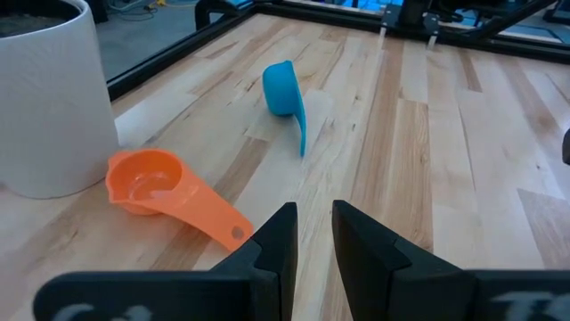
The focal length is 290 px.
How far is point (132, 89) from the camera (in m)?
0.40
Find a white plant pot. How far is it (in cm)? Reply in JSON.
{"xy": [58, 132], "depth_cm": 22.4}
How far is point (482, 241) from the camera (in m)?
0.25
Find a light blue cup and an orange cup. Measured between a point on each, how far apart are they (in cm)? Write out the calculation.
Light blue cup: pixel (283, 98), depth ≈ 34.4 cm
Orange cup: pixel (155, 186), depth ≈ 26.2 cm
Gap across the image ≈ 15.2 cm
Depth gap = 34.4 - 26.2 = 8.2 cm
Distance = √(gap across the image² + depth gap²) = √(15.2² + 8.2²) = 17.3 cm
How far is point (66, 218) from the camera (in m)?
0.24
